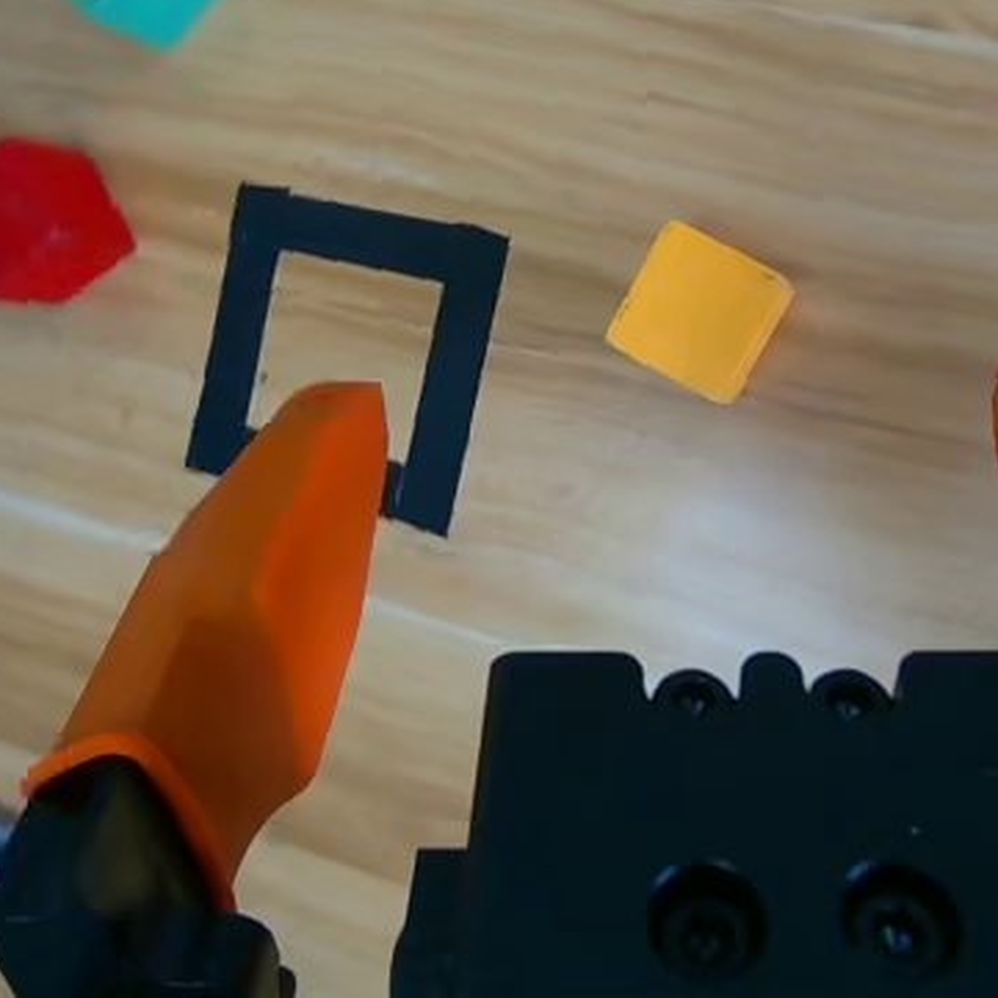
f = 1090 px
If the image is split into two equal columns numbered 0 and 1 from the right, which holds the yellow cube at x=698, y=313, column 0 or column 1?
Column 0
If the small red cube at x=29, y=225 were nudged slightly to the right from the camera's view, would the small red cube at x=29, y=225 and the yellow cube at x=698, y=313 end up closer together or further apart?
Closer together
